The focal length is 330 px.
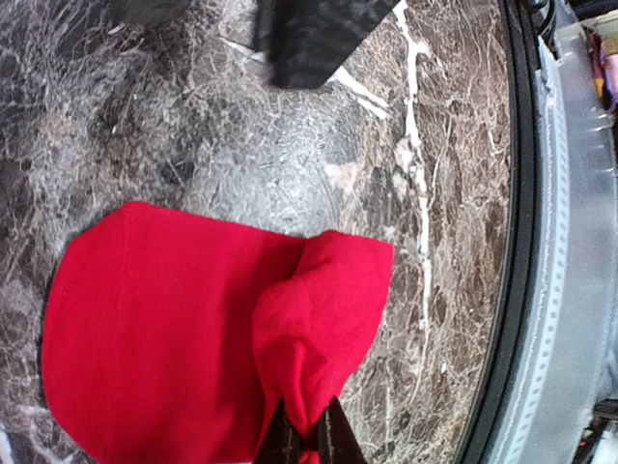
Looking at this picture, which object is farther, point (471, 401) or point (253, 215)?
point (471, 401)

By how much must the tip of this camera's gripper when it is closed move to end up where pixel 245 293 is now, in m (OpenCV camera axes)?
(-0.018, -0.034, 0.004)

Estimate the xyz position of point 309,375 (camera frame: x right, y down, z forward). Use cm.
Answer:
(0.2, 3.5, 7.6)

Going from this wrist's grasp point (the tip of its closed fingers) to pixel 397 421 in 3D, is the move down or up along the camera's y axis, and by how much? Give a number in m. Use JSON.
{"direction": "down", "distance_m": 0.034}

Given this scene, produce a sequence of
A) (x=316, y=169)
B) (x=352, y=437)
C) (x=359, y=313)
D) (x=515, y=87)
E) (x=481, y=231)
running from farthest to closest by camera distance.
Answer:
(x=515, y=87) > (x=481, y=231) > (x=316, y=169) > (x=359, y=313) > (x=352, y=437)

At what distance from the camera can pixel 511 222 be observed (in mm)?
179

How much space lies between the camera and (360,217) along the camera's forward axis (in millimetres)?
121

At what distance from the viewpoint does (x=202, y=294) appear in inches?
3.51

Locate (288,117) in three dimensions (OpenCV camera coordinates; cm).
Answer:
(-0.4, -3.9, 10.7)

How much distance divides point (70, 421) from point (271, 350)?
0.064 m

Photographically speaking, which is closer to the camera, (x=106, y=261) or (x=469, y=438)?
(x=106, y=261)

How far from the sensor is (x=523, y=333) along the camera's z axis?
0.191 meters

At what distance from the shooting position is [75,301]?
0.236 feet

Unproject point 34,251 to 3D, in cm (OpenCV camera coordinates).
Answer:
(-7.2, 0.5, 7.0)

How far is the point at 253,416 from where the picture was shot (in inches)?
3.67

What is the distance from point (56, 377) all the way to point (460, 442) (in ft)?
0.678

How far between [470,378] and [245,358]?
0.138 metres

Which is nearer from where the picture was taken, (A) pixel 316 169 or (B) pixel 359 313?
(B) pixel 359 313

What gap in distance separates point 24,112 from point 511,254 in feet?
0.798

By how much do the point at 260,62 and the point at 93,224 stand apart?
7.4 centimetres

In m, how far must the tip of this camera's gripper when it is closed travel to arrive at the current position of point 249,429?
0.022

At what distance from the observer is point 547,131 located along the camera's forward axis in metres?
0.216

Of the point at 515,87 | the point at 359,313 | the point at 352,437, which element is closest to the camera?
the point at 352,437

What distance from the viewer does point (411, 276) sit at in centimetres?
13.4

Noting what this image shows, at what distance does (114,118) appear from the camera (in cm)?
8.1

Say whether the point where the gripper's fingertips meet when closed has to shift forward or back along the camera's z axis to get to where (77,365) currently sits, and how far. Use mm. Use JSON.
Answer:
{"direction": "back", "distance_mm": 20}

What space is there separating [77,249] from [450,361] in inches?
6.50
